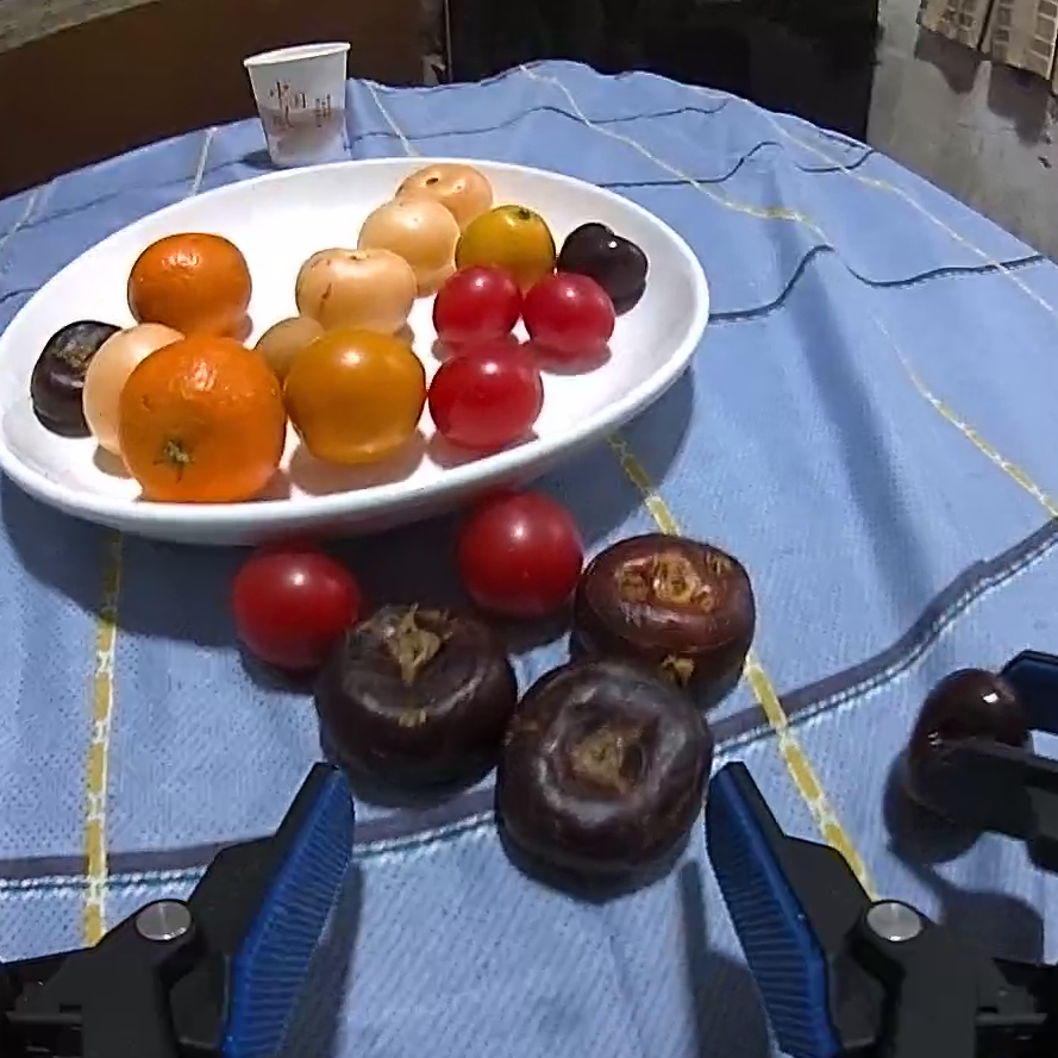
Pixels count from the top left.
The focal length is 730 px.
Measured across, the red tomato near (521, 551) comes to 2.8 cm.
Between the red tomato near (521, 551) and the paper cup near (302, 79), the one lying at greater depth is the paper cup.
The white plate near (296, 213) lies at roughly 30.1 cm from the camera.
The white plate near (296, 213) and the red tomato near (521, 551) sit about 24.6 cm from each other.
